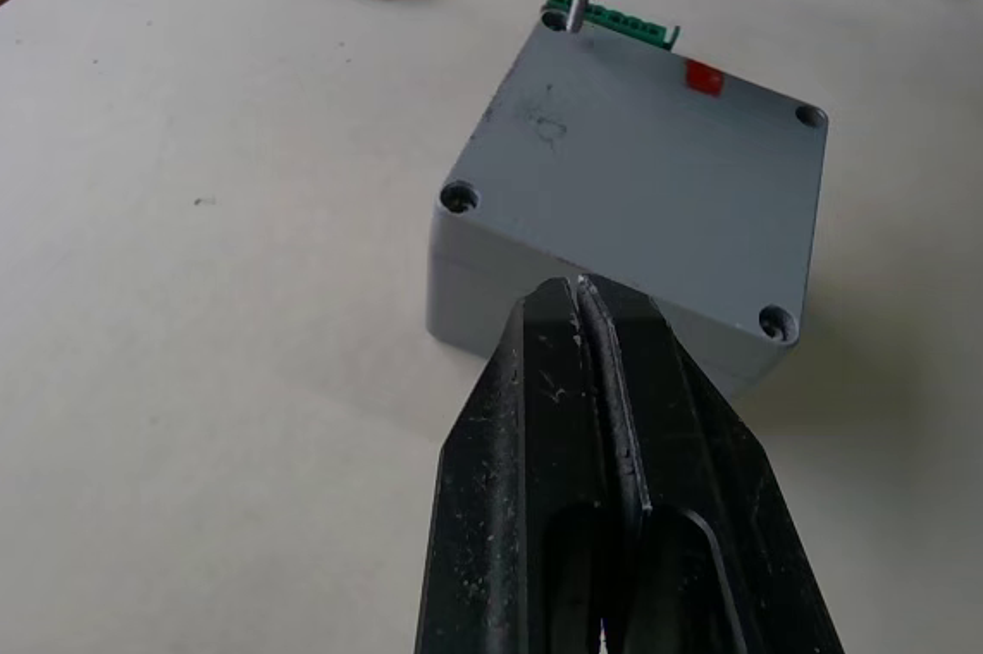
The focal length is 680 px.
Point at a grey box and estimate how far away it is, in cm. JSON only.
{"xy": [639, 178], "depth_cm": 14.6}
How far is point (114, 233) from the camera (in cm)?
17.8
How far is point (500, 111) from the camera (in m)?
0.15
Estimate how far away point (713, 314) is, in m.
0.12
